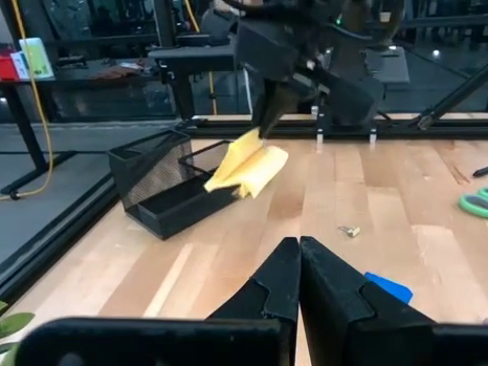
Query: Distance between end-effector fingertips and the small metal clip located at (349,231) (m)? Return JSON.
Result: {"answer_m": 0.338}
